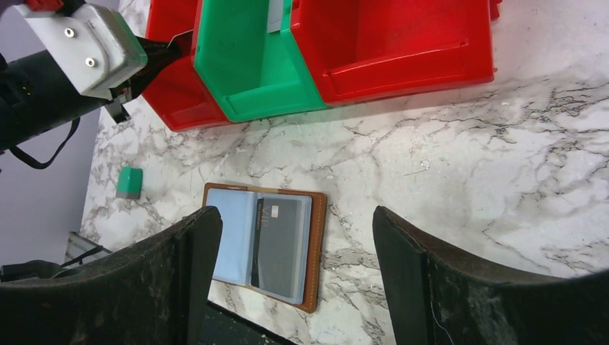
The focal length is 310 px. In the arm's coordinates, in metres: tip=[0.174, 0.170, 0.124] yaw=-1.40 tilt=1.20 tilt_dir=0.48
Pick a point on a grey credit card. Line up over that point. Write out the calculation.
Grey credit card: pixel (276, 231)
Where the gripper would land: (393, 224)
Error right in the image ~ -0.109 m
Error up in the image ~ -0.003 m
Image right, in the arm's axes = (cos(yaw), sin(yaw)) = (cos(-1.40), sin(-1.40)) = (0.170, -0.985)
Image up, in the arm's axes = (-sin(yaw), cos(yaw)) = (0.985, 0.170)
Move = error right * image right + error up * image up = -0.109 * (0.170, -0.985) + (-0.003) * (0.985, 0.170) = (-0.021, 0.107) m
Goal = tip + move = (0.174, 0.170) + (-0.021, 0.107) = (0.153, 0.277) m
Length of the move = sqrt((-0.021)**2 + 0.107**2) = 0.109 m
Lined up already (within 0.02 m)? 0.109 >= 0.02, so no
